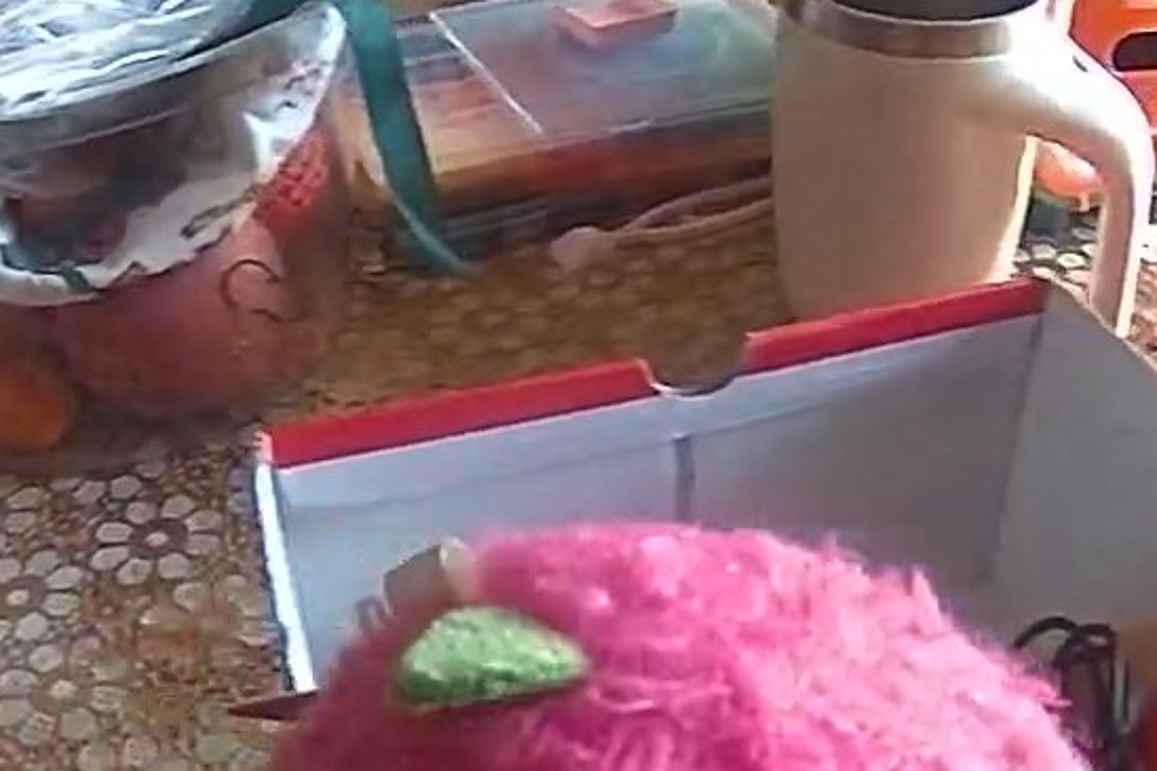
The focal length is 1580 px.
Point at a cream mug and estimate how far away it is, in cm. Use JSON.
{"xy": [917, 85], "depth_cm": 48.4}
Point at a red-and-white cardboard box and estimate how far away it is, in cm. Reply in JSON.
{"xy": [987, 438], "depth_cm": 42.8}
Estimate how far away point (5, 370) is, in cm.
49.8
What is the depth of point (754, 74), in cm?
63.5
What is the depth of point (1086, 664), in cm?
33.4
